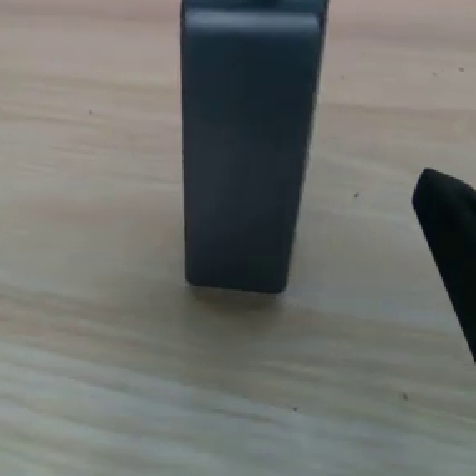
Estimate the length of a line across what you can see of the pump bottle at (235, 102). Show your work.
Real size ≈ 3.4 cm
Edges: (182, 102), (314, 102)
Apparent size = 314 − 182 = 132 px
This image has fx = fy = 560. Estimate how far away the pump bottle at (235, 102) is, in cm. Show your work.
Distance = focal length × real size ÷ apparent size = 560 × 3.4 ÷ 132 = 14.4 cm
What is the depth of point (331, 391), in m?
0.177
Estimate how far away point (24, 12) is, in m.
0.449
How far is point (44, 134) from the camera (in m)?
0.305
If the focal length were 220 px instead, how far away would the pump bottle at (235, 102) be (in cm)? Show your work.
Distance = focal length × real size ÷ apparent size = 220 × 3.4 ÷ 132 = 5.7 cm
